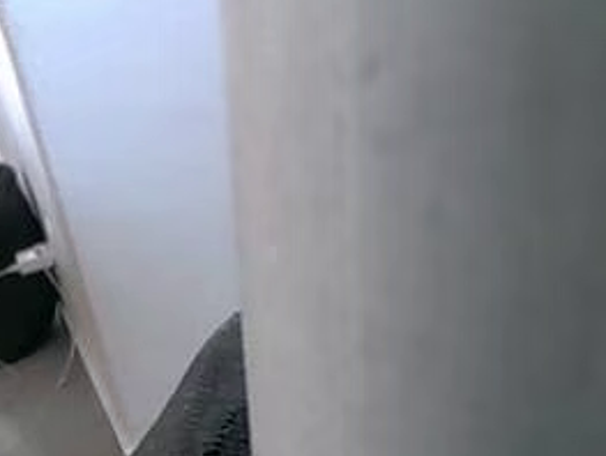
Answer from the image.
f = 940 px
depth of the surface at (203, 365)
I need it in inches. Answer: approximately 3.2 inches
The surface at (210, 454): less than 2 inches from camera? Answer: no
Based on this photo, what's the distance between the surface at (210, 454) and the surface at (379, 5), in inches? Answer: approximately 1.5 inches
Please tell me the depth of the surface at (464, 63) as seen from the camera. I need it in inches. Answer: approximately 1.8 inches
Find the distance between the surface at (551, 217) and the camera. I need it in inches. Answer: approximately 1.9 inches
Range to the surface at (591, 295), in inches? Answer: approximately 2.0 inches
